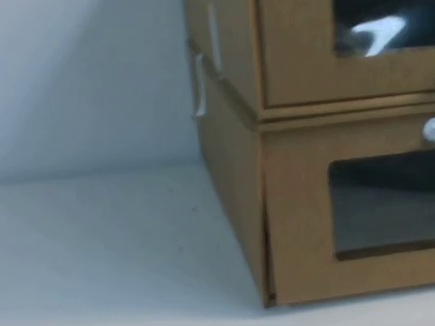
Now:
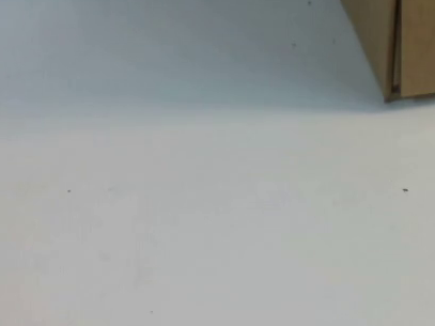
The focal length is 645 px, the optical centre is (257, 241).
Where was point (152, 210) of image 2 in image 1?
out of view
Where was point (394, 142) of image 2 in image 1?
out of view
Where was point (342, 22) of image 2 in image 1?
[227, 228]
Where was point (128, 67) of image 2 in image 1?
[20, 274]
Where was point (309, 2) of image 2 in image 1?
[197, 208]
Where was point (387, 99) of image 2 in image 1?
[266, 305]
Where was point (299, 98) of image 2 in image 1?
[185, 305]
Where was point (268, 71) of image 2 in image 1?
[157, 277]
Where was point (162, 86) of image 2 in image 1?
[53, 293]
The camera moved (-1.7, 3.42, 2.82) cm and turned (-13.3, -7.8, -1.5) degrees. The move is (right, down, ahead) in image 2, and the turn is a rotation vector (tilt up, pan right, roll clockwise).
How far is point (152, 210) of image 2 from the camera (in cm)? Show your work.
In image 1: out of view, so can't triangulate
Depth by eye ~ 36.8 cm
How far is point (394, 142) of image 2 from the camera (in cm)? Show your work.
In image 1: out of view, so can't triangulate
Depth by eye ~ 39.6 cm
